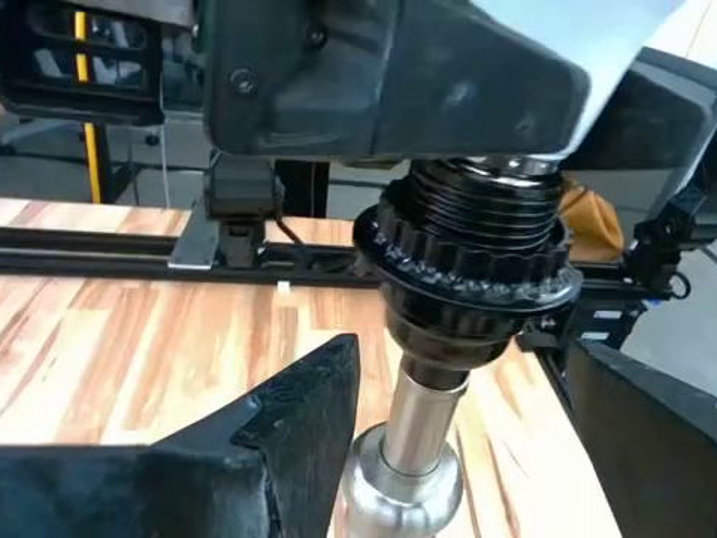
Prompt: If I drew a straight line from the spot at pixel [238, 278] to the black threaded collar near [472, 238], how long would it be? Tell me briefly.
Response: Somewhere around 56.4 centimeters.

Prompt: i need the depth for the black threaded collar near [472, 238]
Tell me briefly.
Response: Its depth is about 9.8 centimeters.

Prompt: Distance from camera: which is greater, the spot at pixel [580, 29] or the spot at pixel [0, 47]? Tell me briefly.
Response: The spot at pixel [0, 47], I'd say.

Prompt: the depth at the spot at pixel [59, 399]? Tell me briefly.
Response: That's 46.5 centimeters.

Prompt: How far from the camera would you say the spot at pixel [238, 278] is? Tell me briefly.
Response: 63.4 centimeters, roughly.

